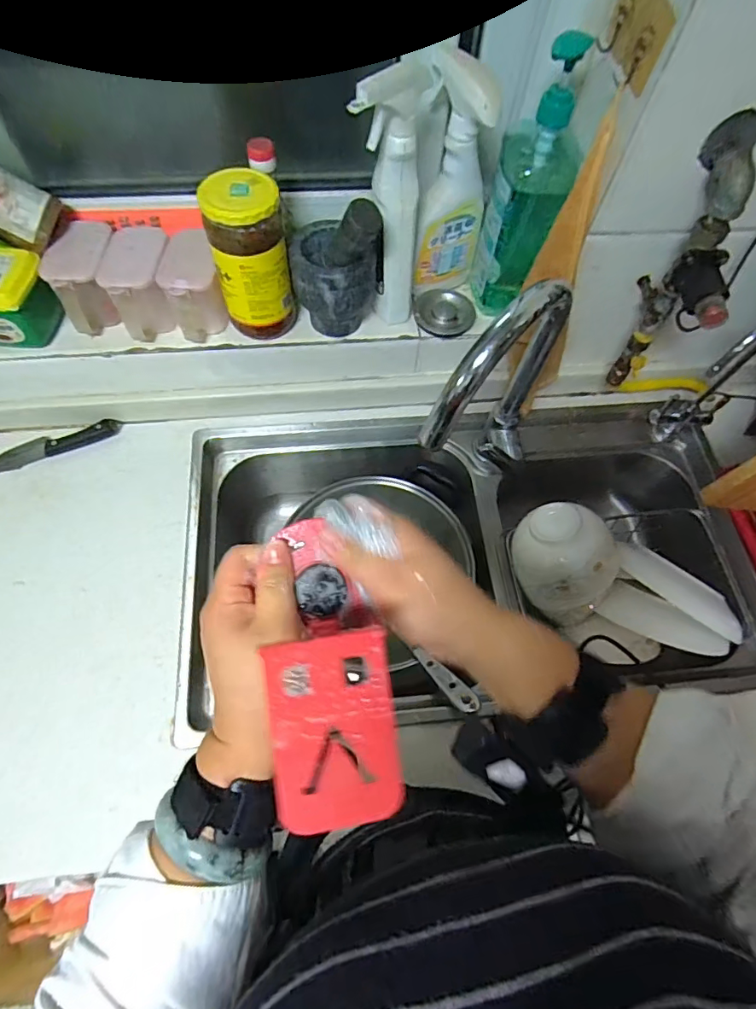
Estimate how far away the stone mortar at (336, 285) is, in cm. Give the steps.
Edges: (332, 221), (333, 339)
Actual size ~ 14.7 cm
Apparent size = sqrt((333 - 332)**2 + (339 - 221)**2) = 118 px
Focal length ~ 500 px
Distance from the camera = focal length * actual size / apparent size = 500 * 14.7 / 118 = 62.3 cm
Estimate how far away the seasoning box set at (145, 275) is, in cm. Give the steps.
Edges: (40, 276), (221, 289)
Actual size ~ 22.8 cm
Apparent size = sqrt((221 - 40)**2 + (289 - 276)**2) = 181 px
Distance from the camera = focal length * actual size / apparent size = 500 * 22.8 / 181 = 63.0 cm
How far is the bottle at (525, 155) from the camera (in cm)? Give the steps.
Edges: (572, 30), (500, 313)
Actual size ~ 33.4 cm
Apparent size = sqrt((572 - 500)**2 + (313 - 30)**2) = 292 px
Distance from the camera = focal length * actual size / apparent size = 500 * 33.4 / 292 = 57.2 cm
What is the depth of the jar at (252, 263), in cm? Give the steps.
Edges: (233, 167), (267, 339)
Actual size ~ 20.6 cm
Apparent size = sqrt((267 - 233)**2 + (339 - 167)**2) = 175 px
Distance from the camera = focal length * actual size / apparent size = 500 * 20.6 / 175 = 58.9 cm
